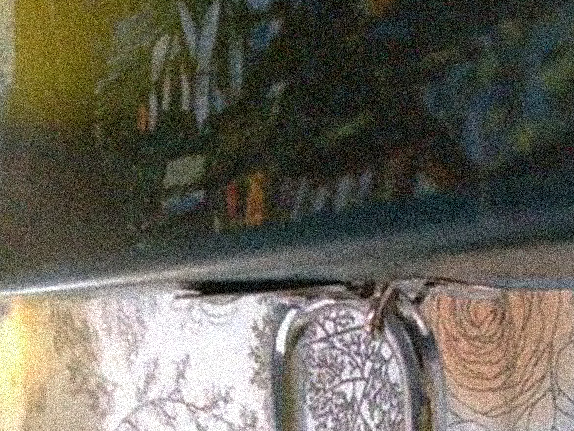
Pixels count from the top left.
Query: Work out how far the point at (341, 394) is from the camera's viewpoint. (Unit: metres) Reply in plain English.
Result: About 0.17 m.
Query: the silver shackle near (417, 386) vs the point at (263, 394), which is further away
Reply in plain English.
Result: The point at (263, 394) is more distant.
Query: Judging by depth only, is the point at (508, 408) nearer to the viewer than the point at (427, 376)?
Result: no
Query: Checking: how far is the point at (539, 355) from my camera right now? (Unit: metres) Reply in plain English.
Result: 0.12 m, roughly.
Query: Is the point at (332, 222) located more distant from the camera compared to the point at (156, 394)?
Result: no
